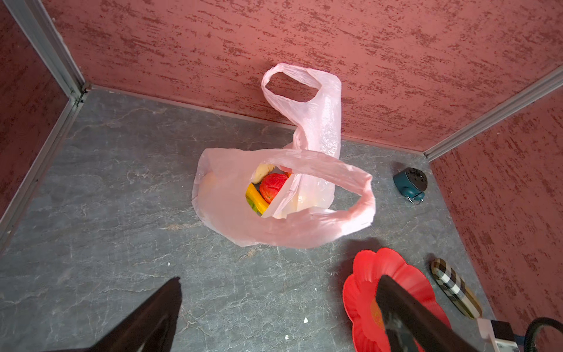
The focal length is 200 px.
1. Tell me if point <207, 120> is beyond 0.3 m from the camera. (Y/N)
Y.
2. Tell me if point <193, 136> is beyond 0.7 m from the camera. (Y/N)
N.
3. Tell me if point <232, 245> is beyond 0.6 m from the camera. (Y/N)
N.
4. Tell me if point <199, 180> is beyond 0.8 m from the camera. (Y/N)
N.
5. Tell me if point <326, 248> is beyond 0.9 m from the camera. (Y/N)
N.
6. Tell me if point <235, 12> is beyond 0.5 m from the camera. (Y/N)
N.
